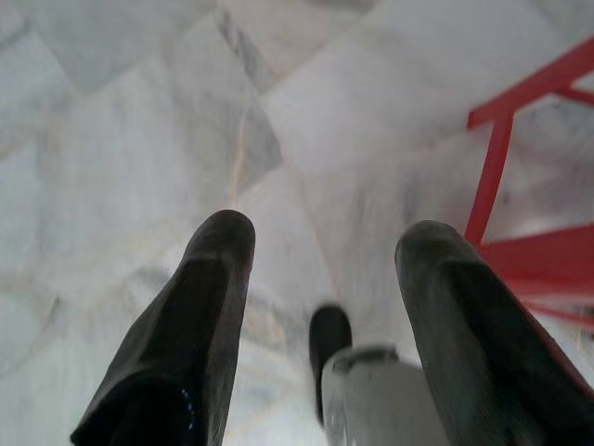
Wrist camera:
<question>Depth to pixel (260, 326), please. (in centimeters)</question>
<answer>roughly 64.7 cm</answer>
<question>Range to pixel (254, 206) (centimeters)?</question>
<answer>roughly 66.8 cm</answer>
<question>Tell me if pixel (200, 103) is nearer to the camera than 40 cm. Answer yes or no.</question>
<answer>no</answer>
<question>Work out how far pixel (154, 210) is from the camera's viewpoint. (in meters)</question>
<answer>roughly 0.677 m</answer>
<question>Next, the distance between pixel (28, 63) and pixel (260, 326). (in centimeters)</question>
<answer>roughly 68.8 cm</answer>
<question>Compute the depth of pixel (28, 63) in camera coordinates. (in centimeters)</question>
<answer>roughly 74.4 cm</answer>
